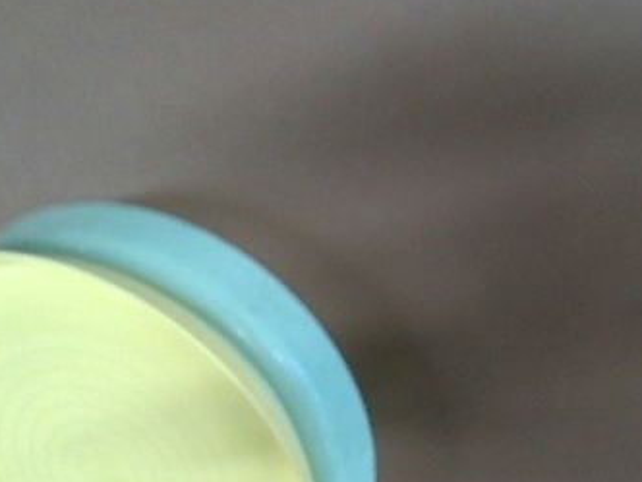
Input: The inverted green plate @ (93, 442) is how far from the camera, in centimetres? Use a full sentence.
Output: The distance between the lens and the inverted green plate @ (93, 442) is 26 centimetres.
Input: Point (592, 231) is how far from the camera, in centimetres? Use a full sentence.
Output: The distance between the lens and point (592, 231) is 21 centimetres.
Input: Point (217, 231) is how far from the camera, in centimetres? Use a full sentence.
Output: The distance between the lens and point (217, 231) is 26 centimetres.
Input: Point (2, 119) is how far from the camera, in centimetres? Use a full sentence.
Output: The distance between the lens and point (2, 119) is 27 centimetres.
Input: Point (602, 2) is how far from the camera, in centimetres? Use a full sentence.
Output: The distance between the lens and point (602, 2) is 20 centimetres.
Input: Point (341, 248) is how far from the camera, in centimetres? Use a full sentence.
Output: The distance between the lens and point (341, 248) is 24 centimetres.
